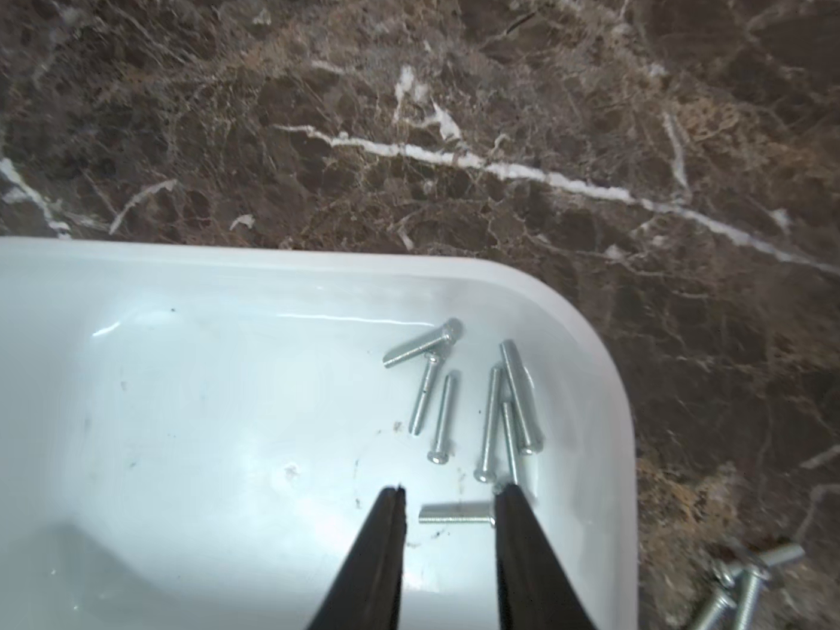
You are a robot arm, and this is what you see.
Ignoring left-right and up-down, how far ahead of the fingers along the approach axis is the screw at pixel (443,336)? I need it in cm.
8.7 centimetres.
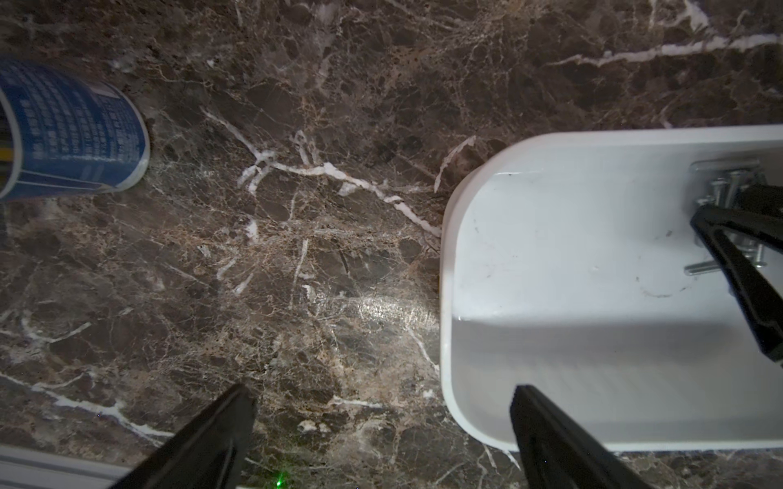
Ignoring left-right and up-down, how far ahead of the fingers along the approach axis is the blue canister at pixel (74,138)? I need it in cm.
8.3 centimetres.
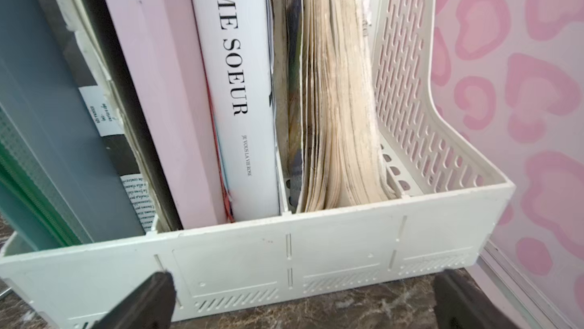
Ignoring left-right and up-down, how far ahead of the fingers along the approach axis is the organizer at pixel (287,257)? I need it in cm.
6.8 centimetres.
